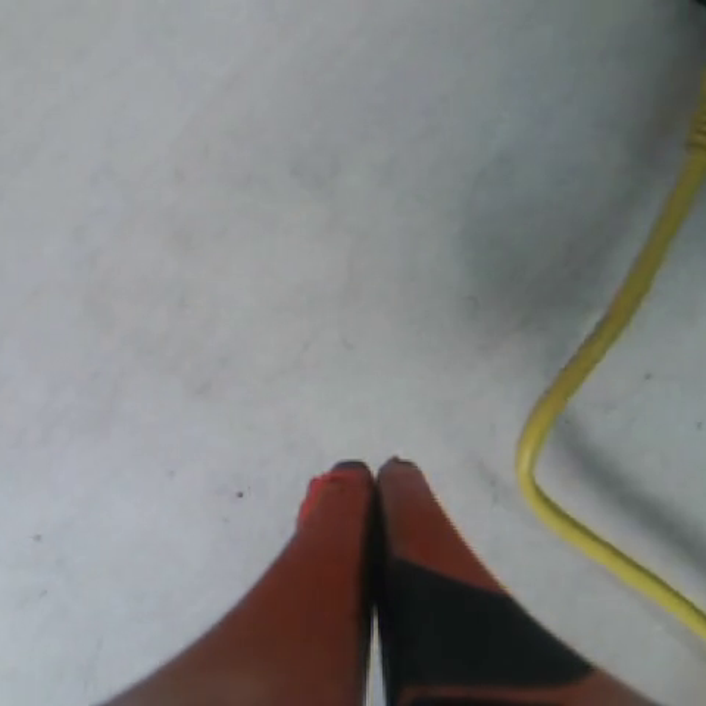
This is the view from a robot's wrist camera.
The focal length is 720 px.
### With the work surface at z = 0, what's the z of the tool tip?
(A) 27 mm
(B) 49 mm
(B) 49 mm

